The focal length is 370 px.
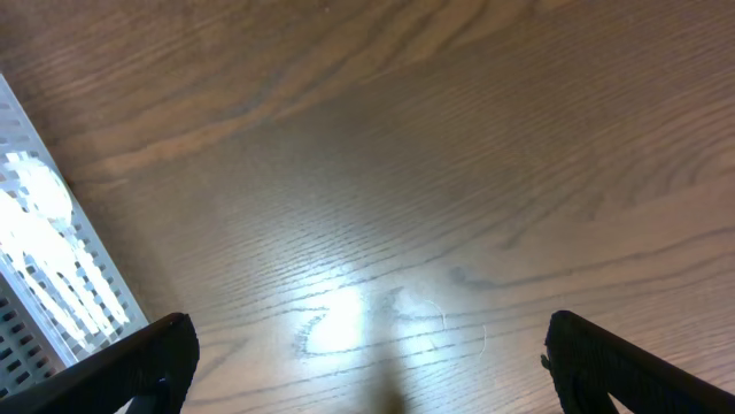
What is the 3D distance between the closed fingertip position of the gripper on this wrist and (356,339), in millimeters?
287

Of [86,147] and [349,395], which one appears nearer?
[86,147]

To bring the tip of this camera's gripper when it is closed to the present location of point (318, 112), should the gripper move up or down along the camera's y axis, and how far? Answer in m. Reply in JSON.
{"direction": "up", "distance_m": 0.111}

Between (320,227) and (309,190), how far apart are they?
0.114 feet

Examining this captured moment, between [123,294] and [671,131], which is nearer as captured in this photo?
[671,131]

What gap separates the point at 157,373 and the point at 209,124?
267 mm

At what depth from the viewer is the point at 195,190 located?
32.6cm

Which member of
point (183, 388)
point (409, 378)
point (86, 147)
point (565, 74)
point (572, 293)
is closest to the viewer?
point (183, 388)

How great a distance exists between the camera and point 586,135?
0.306m

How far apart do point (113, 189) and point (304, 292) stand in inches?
7.65

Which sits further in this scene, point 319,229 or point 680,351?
point 680,351

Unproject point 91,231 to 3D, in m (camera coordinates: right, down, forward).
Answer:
(-0.246, 0.024, 0.333)

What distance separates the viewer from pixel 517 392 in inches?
14.94

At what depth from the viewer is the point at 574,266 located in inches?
13.33

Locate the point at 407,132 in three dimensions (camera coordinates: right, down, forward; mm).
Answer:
(36, -60, 309)

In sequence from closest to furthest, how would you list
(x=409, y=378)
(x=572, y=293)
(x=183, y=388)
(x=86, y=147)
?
(x=183, y=388) < (x=86, y=147) < (x=572, y=293) < (x=409, y=378)

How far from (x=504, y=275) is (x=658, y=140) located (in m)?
0.168

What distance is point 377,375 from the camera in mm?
377

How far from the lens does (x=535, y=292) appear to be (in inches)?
13.66

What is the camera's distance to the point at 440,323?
35.8cm

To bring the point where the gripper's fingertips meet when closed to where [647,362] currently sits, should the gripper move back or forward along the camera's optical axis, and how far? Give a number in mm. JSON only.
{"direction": "back", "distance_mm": 30}

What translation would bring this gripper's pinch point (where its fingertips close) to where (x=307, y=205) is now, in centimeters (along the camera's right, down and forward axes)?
(-5.0, -3.5, 23.3)

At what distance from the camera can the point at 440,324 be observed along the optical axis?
35.9 centimetres

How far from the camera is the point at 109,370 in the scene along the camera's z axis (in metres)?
0.066

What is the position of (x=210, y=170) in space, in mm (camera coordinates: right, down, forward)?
(-133, -30, 322)

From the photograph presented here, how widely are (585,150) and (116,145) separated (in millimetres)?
397

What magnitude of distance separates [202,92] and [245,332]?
0.744 feet
